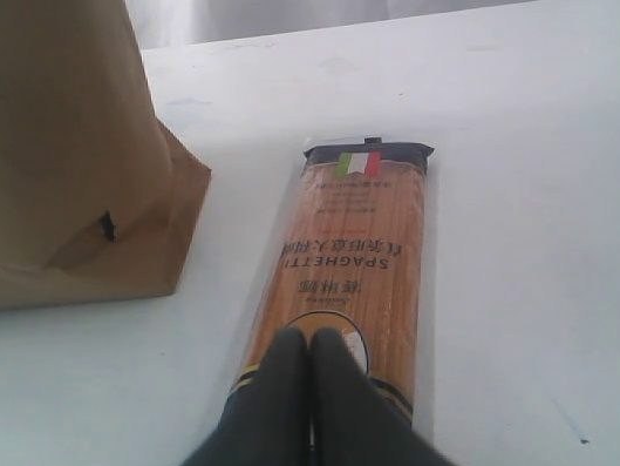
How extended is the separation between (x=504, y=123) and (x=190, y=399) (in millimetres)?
318

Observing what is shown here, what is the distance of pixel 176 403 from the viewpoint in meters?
0.303

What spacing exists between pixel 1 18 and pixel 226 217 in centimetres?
20.7

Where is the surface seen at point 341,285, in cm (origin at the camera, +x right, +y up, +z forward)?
(1.7, -2.9, 31.5)

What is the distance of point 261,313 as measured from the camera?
0.323m

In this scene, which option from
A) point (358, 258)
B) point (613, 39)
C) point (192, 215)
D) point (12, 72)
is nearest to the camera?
point (12, 72)

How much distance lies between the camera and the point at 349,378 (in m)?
0.095

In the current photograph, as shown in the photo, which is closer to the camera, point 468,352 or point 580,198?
point 468,352

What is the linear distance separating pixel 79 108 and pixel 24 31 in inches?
1.76

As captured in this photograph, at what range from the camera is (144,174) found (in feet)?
1.102

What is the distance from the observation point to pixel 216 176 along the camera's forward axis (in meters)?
0.468

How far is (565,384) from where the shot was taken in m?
0.276

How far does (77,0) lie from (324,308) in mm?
190

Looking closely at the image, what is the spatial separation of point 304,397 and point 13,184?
0.842ft

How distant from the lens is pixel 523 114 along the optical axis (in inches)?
18.39

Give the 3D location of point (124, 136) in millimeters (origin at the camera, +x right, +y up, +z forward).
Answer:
(-101, 53, 313)

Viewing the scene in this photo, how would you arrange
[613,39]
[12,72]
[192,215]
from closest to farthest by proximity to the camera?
[12,72]
[192,215]
[613,39]

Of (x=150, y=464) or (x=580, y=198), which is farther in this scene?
(x=580, y=198)

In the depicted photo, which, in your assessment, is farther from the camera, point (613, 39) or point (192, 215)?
point (613, 39)

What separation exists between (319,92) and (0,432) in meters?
0.389

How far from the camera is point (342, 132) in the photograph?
49.2 centimetres

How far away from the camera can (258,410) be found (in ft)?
0.270

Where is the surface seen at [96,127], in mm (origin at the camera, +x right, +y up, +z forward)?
(-112, 55, 300)
